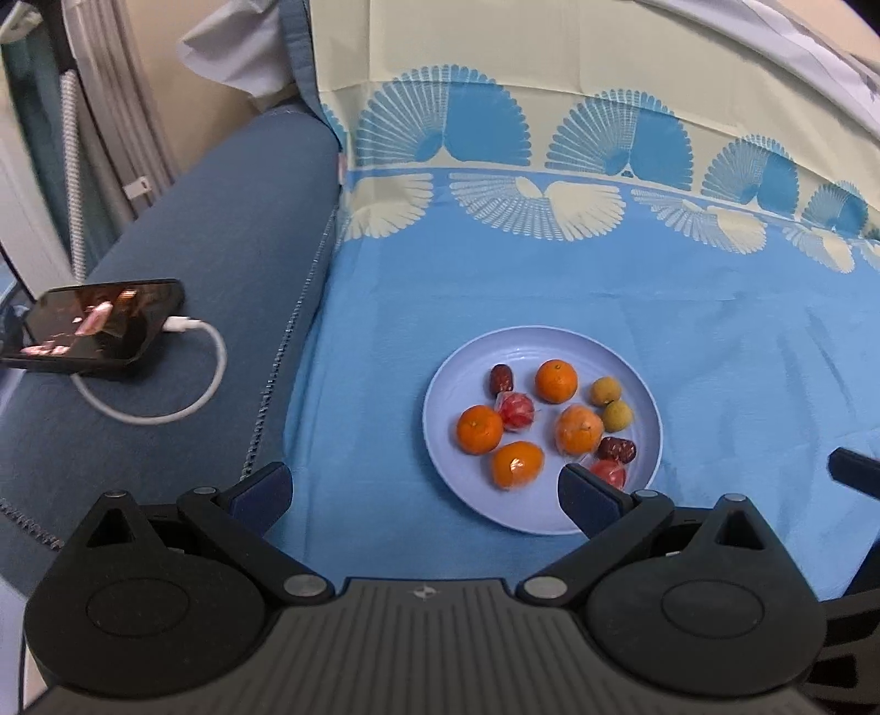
If the tangerine at pixel x=481, y=428 slid steadily rightward across the picture while the phone stayed put, would their side-to-side gap shrink at first? no
Suppose someone rolled the phone directly at the red fruit at pixel x=515, y=408. Would it head toward the left or right of the photo? right
Would it be a mistake to say the phone is farther from the camera than the tangerine at pixel x=481, y=428? yes
Would the blue cloth at pixel x=756, y=353 have to move leftward in the picture to reach its centre? yes
To approach the blue cloth at pixel x=756, y=353, should a gripper at the image's centre head left or right in the picture? right
